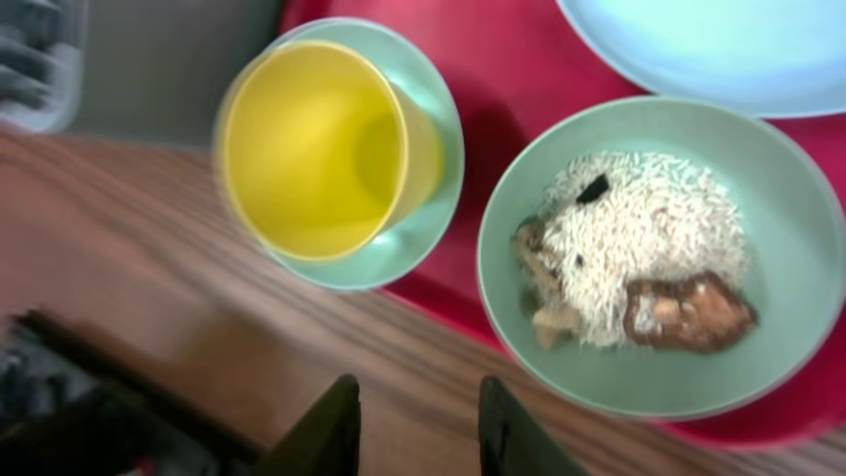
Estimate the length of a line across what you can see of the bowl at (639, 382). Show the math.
Real span ≈ 12.3 cm
Edges: (661, 98), (661, 418)
Apparent span = 418 - 98 = 320 px
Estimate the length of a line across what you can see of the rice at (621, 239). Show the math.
Real span ≈ 7.7 cm
Edges: (557, 270), (726, 190)
Apparent span = √((726 - 557)² + (270 - 190)²) = 187 px
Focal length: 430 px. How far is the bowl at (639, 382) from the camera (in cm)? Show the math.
Depth = focal length · real span / apparent span = 430 · 12.3 / 320 = 16.5 cm
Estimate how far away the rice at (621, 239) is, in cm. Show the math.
Depth = focal length · real span / apparent span = 430 · 7.7 / 187 = 17.7 cm
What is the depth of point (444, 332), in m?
0.244
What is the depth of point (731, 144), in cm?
16.3
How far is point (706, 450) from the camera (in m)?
0.207
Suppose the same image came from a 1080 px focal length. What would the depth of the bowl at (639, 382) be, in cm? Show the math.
Depth = focal length · real span / apparent span = 1080 · 12.3 / 320 = 41.5 cm
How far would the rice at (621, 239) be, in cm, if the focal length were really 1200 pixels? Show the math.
Depth = focal length · real span / apparent span = 1200 · 7.7 / 187 = 49.4 cm
